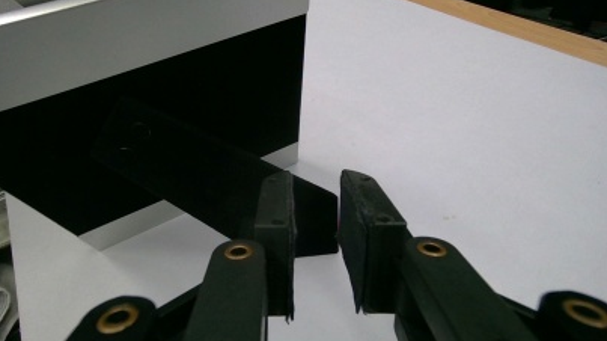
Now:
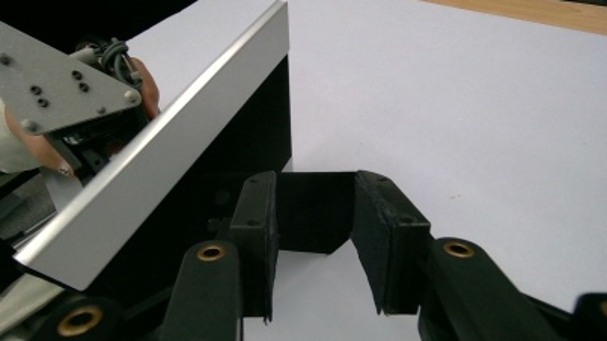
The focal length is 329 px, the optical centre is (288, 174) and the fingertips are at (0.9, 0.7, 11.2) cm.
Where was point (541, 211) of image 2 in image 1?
[542, 246]
